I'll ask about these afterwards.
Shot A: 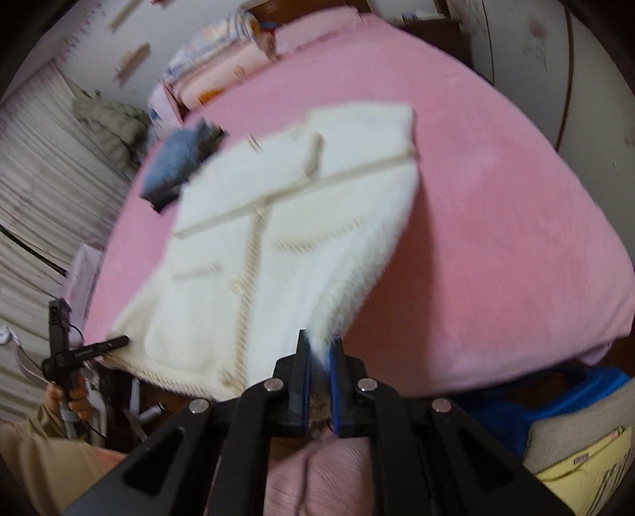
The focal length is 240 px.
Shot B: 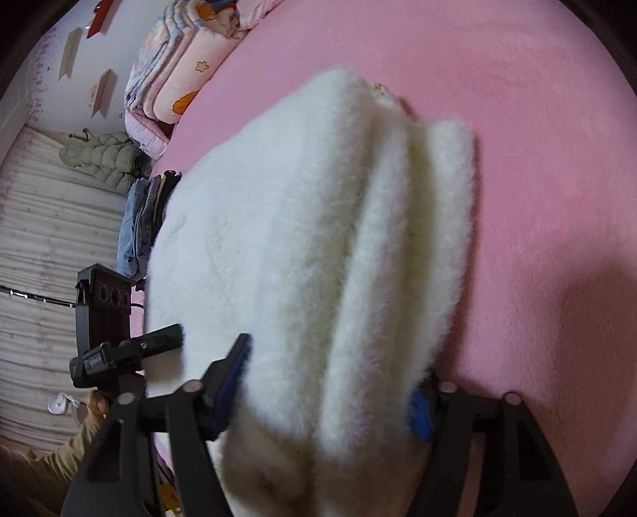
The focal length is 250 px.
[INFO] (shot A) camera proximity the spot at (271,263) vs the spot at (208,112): spot at (271,263)
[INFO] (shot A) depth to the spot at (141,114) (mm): 1394
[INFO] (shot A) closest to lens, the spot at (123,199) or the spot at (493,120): spot at (493,120)
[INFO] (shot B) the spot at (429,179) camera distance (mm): 89
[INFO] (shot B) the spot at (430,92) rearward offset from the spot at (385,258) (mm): 23
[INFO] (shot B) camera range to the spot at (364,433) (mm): 66
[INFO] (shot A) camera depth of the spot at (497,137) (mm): 273
